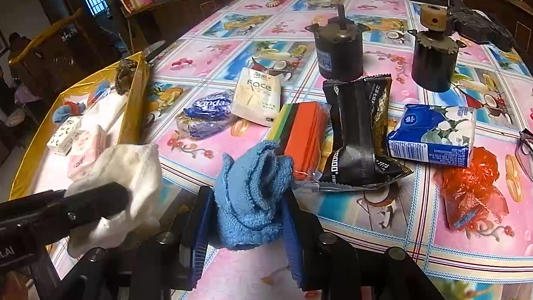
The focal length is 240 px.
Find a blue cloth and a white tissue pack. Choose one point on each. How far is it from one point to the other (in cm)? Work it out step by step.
Blue cloth: pixel (251, 192), depth ~ 10.5 cm
White tissue pack: pixel (257, 96), depth ~ 24.4 cm
Gap in the image plane ~ 6.5 cm
Depth gap = 24.4 - 10.5 = 13.9 cm
Straight-line distance = sqrt(gap in the image plane**2 + depth gap**2) = sqrt(6.5**2 + 13.9**2) = 15.3 cm
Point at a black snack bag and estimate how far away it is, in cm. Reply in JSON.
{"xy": [359, 134], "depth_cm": 15.9}
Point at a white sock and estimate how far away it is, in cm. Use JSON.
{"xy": [128, 173], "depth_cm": 13.8}
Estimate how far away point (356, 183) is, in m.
0.148
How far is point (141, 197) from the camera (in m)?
0.134
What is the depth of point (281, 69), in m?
0.320
